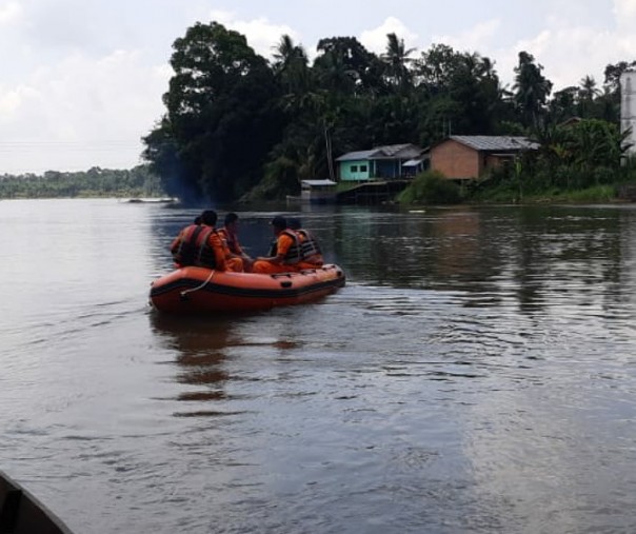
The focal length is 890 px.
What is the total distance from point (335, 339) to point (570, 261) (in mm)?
11098

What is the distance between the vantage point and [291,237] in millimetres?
15172

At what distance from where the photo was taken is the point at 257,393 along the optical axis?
28.9 feet

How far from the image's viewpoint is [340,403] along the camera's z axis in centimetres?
830

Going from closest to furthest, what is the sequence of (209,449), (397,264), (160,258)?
(209,449) < (397,264) < (160,258)

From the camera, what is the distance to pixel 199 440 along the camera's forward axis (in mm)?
7230

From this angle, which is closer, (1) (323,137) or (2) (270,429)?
(2) (270,429)

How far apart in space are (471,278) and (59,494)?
520 inches

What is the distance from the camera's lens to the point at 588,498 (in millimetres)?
5863

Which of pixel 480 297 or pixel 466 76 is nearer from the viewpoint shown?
pixel 480 297

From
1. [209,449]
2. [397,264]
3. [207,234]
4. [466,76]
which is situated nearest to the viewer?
[209,449]

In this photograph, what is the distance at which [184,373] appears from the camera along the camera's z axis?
9.89m

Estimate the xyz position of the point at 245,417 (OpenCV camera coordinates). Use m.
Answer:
(-0.64, 1.33, 7.91)

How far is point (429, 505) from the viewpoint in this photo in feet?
19.1

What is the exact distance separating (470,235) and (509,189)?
29773 millimetres

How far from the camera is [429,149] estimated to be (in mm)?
70188

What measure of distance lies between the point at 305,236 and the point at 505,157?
5057cm

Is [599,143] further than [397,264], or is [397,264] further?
[599,143]

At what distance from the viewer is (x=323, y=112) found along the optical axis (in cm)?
7900

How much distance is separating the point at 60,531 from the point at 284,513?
2457mm

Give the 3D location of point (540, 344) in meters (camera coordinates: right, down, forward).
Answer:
(2.73, 0.95, 10.93)

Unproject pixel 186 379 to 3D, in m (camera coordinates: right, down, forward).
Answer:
(-1.40, 1.21, 9.55)

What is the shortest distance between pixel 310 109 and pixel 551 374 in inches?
2835
